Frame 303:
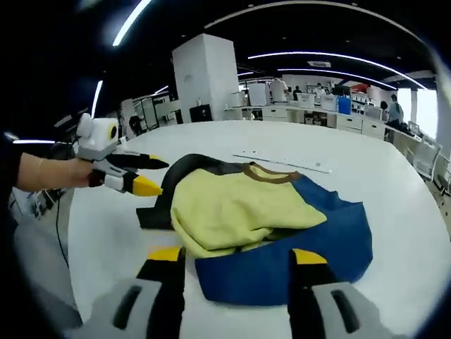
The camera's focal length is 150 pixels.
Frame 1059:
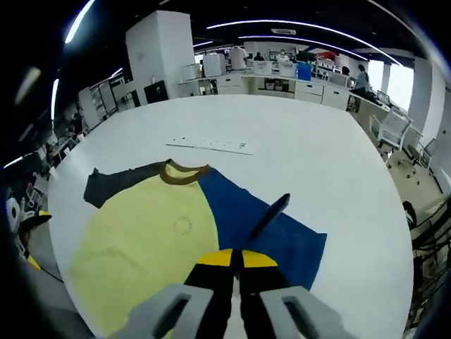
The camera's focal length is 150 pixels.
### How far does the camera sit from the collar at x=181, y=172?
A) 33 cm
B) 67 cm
A

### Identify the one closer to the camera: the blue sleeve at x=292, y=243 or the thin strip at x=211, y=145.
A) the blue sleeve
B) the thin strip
A

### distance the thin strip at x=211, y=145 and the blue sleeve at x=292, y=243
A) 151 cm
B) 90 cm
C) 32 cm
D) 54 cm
C

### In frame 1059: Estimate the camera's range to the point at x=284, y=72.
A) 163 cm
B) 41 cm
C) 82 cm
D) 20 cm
A

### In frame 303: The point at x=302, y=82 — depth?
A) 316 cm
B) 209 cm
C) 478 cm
C

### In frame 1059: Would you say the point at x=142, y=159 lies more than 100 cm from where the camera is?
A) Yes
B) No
B

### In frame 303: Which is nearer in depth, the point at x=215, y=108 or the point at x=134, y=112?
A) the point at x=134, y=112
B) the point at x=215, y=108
B

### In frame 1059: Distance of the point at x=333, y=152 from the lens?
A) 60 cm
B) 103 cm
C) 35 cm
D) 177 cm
C

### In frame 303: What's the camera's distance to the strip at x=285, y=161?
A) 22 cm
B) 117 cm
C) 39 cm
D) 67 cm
C

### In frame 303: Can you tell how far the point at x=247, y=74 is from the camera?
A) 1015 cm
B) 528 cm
B

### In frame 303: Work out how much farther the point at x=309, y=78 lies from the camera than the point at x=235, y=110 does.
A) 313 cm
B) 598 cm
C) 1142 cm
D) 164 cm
D

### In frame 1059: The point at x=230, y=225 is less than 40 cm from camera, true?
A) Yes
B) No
A

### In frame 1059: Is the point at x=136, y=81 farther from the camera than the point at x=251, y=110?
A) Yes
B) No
A

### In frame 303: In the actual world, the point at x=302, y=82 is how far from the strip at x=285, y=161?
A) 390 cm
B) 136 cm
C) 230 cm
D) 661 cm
D

